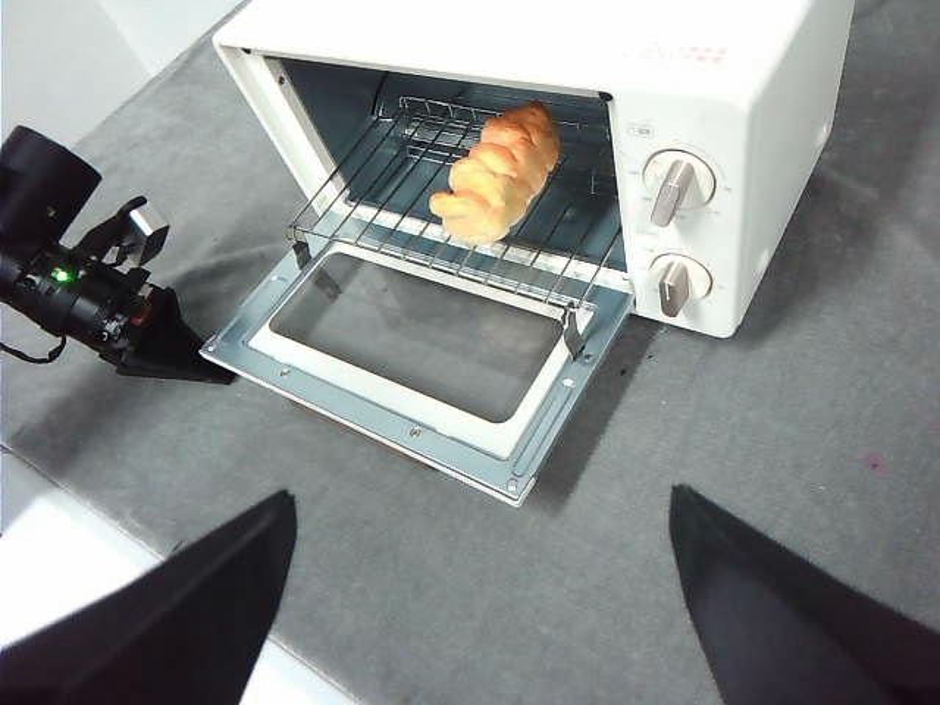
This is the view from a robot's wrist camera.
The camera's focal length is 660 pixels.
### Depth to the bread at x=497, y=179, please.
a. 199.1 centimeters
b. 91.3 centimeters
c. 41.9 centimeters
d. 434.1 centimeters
c

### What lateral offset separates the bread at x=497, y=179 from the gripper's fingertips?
0.9 centimeters to the right

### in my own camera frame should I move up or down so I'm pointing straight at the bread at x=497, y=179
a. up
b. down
a

